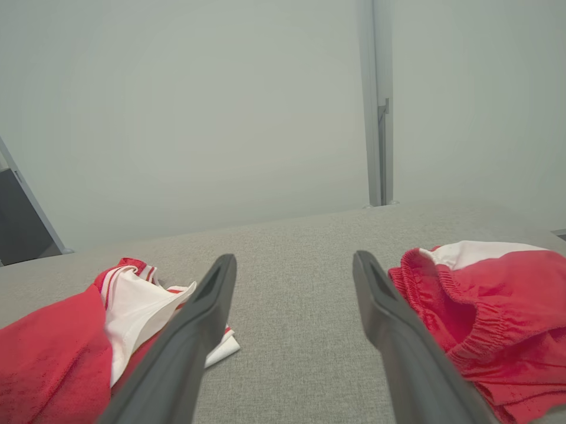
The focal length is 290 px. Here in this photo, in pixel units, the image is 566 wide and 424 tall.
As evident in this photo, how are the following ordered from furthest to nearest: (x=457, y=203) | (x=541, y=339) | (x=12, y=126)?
1. (x=12, y=126)
2. (x=457, y=203)
3. (x=541, y=339)

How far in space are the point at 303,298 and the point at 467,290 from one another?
15.0 cm

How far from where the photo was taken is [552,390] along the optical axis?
0.535 ft

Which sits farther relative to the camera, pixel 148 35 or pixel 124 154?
pixel 124 154

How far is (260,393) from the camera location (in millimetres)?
212

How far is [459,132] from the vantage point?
0.72 metres

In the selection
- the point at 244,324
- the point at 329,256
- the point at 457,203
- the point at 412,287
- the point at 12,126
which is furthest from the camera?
the point at 12,126

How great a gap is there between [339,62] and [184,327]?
2.380 feet

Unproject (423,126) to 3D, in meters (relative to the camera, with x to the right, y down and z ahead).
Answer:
(0.344, -0.211, 0.722)

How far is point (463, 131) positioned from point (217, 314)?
825 millimetres

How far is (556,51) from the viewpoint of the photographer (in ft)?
2.09

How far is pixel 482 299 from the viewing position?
0.21 m

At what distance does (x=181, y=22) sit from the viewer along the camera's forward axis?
0.67 m

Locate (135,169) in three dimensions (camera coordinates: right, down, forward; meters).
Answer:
(-0.402, -0.115, 0.811)

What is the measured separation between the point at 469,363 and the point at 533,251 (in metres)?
0.14

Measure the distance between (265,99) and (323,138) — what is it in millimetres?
167

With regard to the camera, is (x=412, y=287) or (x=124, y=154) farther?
(x=124, y=154)

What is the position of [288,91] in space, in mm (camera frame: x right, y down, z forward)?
(12, -284, 710)

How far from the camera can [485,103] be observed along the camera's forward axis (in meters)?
0.69

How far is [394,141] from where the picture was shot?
74.0 centimetres

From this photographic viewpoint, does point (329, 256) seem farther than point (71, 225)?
No

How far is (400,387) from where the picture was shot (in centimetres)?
6.4

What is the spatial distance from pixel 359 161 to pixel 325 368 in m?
0.63
